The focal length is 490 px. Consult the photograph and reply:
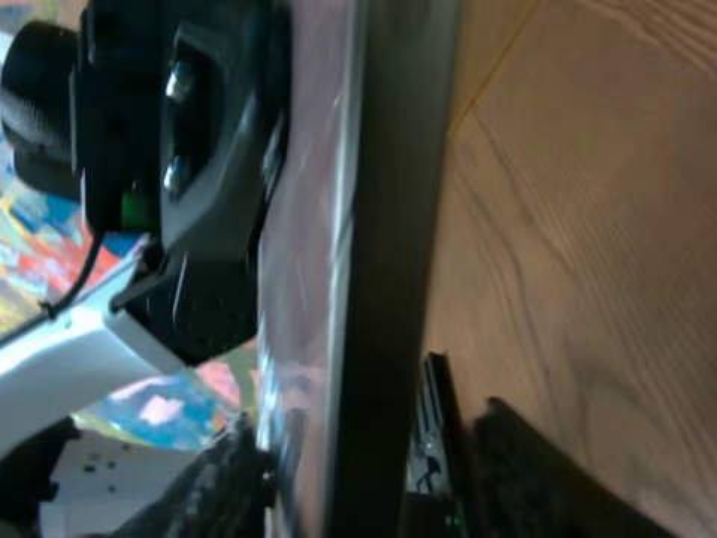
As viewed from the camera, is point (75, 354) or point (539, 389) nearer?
point (75, 354)

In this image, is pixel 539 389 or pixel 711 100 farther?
pixel 539 389

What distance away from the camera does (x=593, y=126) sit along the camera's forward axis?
48.1 centimetres

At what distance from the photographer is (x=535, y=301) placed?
483 millimetres

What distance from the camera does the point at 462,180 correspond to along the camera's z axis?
2.341 ft

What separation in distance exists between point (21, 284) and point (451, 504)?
0.96m

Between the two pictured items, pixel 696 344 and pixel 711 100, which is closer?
pixel 696 344

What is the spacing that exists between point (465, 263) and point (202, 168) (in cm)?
55.2

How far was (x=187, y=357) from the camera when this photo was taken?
0.788 feet

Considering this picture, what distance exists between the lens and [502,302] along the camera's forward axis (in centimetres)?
53.3

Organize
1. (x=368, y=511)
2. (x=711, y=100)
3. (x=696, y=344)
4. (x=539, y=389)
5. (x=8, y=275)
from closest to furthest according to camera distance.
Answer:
(x=368, y=511), (x=696, y=344), (x=711, y=100), (x=539, y=389), (x=8, y=275)

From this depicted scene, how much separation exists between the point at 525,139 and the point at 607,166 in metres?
0.16

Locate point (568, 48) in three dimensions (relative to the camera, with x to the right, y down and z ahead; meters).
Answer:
(0.245, -0.257, 0.562)

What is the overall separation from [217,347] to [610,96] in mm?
443

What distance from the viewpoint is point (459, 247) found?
66.2cm

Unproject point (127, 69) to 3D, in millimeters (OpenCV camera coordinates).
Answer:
(-62, -54, 129)

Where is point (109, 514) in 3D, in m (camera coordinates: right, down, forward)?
(-0.173, 0.171, 0.334)

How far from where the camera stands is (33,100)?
18.3cm

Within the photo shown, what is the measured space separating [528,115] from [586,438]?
1.290ft

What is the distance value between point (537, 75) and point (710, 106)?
278 millimetres

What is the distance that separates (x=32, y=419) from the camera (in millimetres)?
273

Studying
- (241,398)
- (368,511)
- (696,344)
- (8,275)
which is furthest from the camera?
(241,398)

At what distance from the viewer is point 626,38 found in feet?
1.56
